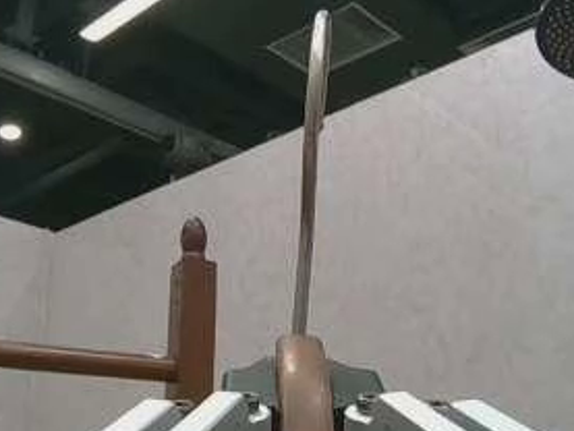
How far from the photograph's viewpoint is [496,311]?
150.6cm

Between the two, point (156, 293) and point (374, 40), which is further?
point (374, 40)

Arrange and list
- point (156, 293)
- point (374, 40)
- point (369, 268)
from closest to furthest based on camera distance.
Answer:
point (369, 268), point (156, 293), point (374, 40)

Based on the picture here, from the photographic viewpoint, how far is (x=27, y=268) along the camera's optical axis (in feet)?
8.78

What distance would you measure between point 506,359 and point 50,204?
549.6cm

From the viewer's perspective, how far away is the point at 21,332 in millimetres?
2542

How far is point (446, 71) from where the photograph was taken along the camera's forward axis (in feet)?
5.60

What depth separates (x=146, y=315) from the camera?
227.8 centimetres

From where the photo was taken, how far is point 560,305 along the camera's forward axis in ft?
4.66

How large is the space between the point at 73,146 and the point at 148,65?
3.386ft

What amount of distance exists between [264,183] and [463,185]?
23.67 inches

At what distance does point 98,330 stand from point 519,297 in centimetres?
138.6

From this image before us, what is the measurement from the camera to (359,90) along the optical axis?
4.82 meters

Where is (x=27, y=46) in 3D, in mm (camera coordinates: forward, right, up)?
(4557, -1480, 965)

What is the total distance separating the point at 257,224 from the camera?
2.04 m

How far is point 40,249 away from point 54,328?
29.5 cm

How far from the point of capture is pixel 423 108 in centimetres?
176.4

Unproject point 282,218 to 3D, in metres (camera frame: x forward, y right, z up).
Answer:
(1.984, -0.012, -0.007)

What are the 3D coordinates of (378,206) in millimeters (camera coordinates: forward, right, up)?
(1782, 197, 21)

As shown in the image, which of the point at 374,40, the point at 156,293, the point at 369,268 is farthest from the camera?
the point at 374,40

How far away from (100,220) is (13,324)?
44.3cm

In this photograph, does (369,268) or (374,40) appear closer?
(369,268)
